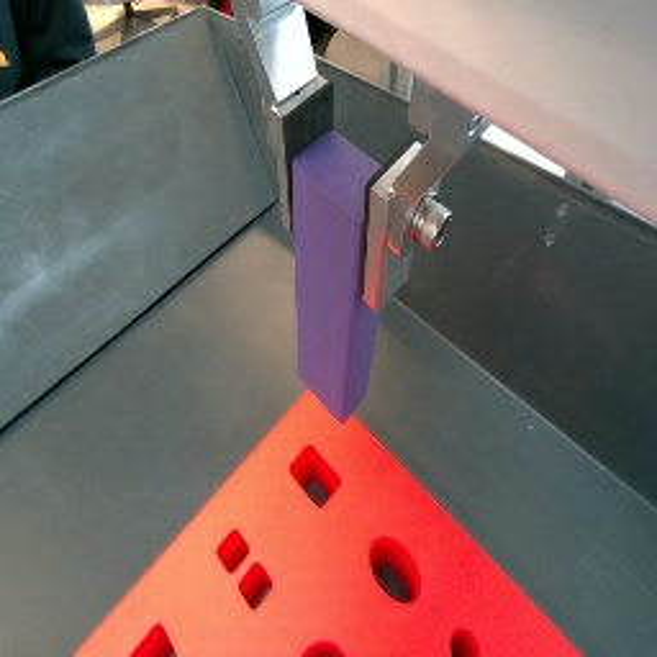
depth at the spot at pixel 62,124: 17 inches
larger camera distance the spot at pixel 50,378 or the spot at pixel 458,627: the spot at pixel 50,378
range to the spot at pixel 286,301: 18 inches
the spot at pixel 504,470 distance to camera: 14 inches
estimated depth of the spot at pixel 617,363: 12 inches
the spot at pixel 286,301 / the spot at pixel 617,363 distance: 12 inches
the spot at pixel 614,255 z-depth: 12 inches
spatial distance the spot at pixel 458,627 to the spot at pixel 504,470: 5 inches
